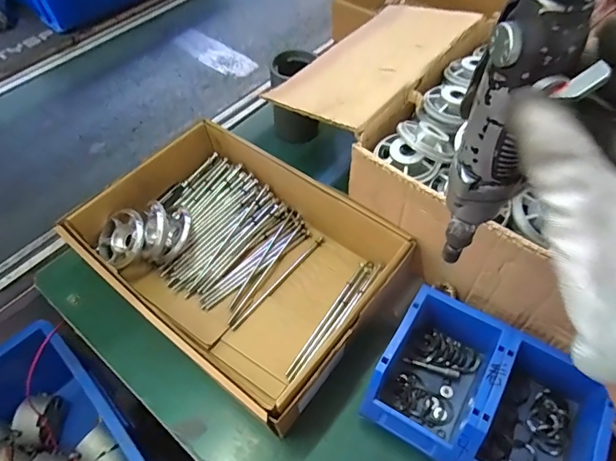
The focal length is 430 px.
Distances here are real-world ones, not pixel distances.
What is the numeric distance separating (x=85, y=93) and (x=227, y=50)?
0.304 meters

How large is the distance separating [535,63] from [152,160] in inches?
20.77

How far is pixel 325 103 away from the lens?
55.0 cm

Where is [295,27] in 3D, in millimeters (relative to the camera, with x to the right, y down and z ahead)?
(-30, -472, 1005)

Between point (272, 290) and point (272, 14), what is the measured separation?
2.440 feet

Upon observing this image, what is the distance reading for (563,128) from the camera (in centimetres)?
17.6

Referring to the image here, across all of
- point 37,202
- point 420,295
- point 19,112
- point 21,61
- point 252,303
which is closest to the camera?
point 420,295

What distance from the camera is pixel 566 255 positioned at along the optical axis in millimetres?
185

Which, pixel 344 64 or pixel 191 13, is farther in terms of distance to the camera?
pixel 191 13

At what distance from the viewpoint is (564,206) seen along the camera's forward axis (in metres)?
0.181

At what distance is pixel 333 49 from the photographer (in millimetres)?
652

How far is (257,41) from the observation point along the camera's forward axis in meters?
0.954

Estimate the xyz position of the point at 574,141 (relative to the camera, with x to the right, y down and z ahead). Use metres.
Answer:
(0.109, -0.036, 0.176)

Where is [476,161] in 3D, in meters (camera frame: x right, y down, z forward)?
(0.096, -0.039, 0.247)

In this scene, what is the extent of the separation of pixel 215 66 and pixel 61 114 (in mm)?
314

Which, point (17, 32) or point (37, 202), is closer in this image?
point (37, 202)

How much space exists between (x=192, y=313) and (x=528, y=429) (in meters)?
0.407

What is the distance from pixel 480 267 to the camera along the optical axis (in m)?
0.508

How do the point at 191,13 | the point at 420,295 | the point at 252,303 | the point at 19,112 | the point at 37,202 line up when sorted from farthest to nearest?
the point at 191,13 > the point at 19,112 > the point at 37,202 > the point at 252,303 > the point at 420,295

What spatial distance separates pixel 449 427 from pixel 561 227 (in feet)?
1.195

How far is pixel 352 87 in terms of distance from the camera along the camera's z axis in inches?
22.46

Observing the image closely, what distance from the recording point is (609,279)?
0.579 feet

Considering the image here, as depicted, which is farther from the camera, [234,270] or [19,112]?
[19,112]
